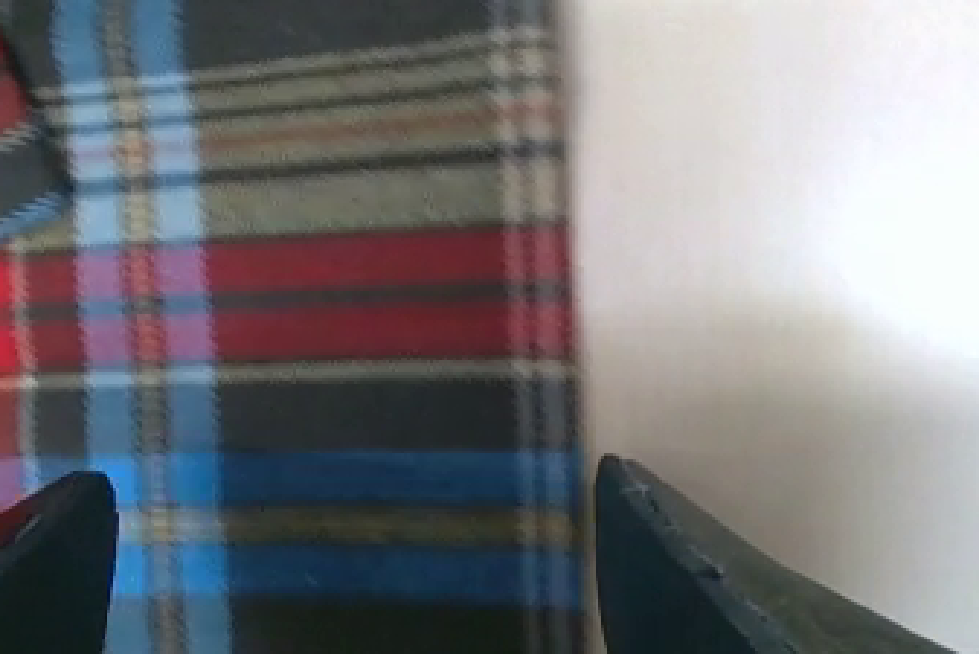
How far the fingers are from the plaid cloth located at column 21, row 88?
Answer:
Roughly 0.074 m
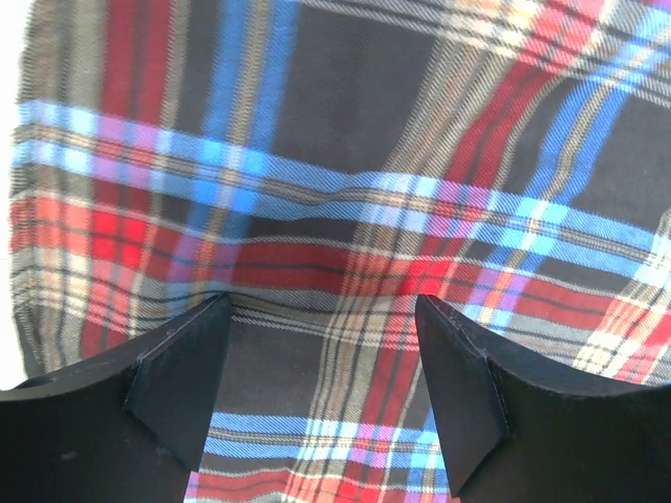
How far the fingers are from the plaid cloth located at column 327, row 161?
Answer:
Roughly 0.050 m
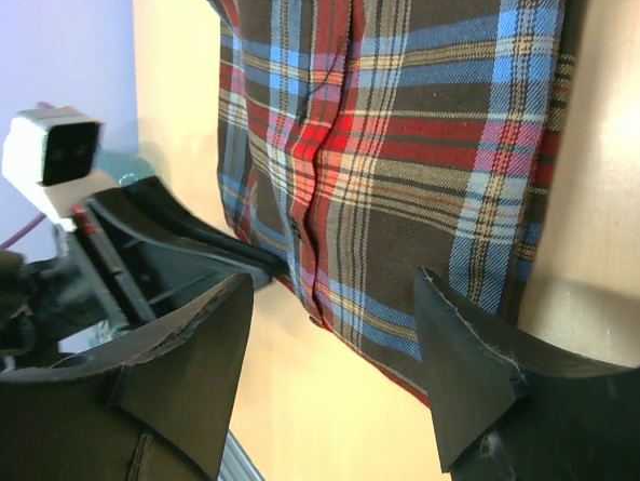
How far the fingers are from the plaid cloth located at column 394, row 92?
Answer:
Roughly 0.077 m
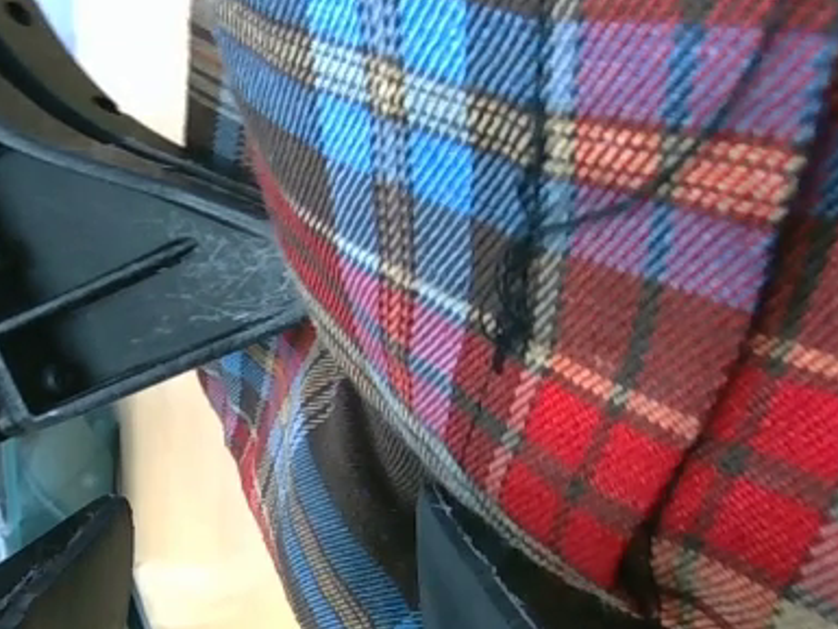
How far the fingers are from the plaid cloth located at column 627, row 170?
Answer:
Roughly 0.089 m
